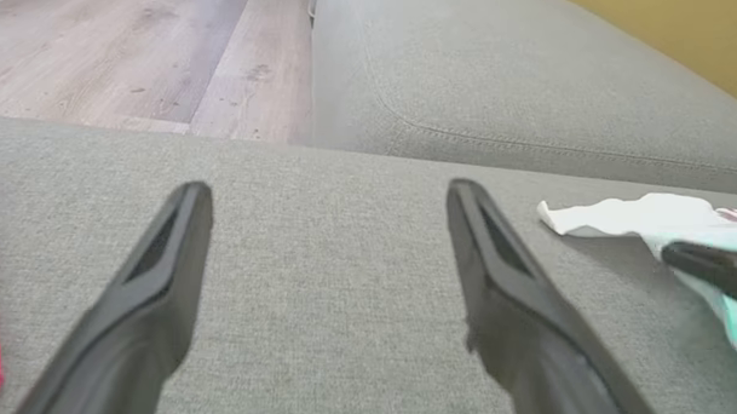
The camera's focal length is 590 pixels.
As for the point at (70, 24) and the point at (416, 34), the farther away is the point at (70, 24).
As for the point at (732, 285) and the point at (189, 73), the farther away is the point at (189, 73).
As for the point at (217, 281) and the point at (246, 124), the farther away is the point at (246, 124).
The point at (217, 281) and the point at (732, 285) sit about 0.22 m from each other.
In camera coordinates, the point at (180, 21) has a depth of 1.82 m.
